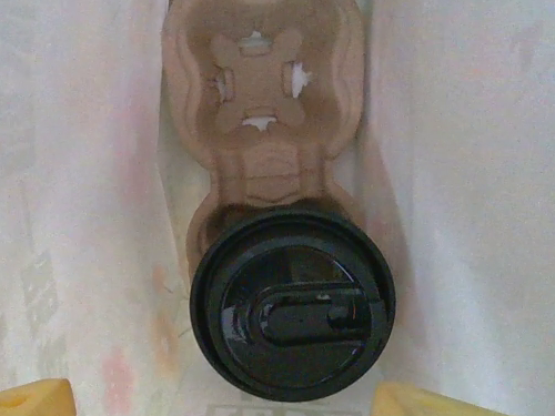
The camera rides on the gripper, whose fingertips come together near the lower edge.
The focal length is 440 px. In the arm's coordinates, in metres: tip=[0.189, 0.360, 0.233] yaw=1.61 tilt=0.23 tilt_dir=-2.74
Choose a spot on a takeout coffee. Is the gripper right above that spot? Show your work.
Takeout coffee: at (292, 302)
Going straight down, the gripper lands at: (241, 276)
Offset right in the image ~ 0.022 m
Offset up in the image ~ -0.010 m
Image right, in the arm's axes = (cos(yaw), sin(yaw)) = (cos(1.61), sin(1.61)) = (-0.039, 0.999)
Image up, in the arm's axes = (-sin(yaw), cos(yaw)) = (-0.999, -0.039)
Move = offset right * image right + offset up * image up = 0.022 * (-0.039, 0.999) + (-0.010) * (-0.999, -0.039) = (0.009, 0.022) m
New position = tip + move = (0.189, 0.360) + (0.009, 0.022) = (0.198, 0.382) m
Distance to move = sqrt(0.009**2 + 0.022**2) = 0.024 m
Lined up (within 0.02 m)? 0.024 >= 0.02, so no
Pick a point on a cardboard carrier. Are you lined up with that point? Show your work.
Cardboard carrier: at (259, 80)
Going straight down, the gripper lands at: (241, 276)
Offset right in the image ~ 0.006 m
Offset up in the image ~ 0.090 m
Image right, in the arm's axes = (cos(yaw), sin(yaw)) = (cos(1.61), sin(1.61)) = (-0.039, 0.999)
Image up, in the arm's axes = (-sin(yaw), cos(yaw)) = (-0.999, -0.039)
Move = offset right * image right + offset up * image up = 0.006 * (-0.039, 0.999) + 0.090 * (-0.999, -0.039) = (-0.090, 0.002) m
New position = tip + move = (0.189, 0.360) + (-0.090, 0.002) = (0.099, 0.362) m
Distance to move = sqrt((-0.090)**2 + 0.002**2) = 0.090 m
Lined up (within 0.02 m)? 0.090 >= 0.02, so no
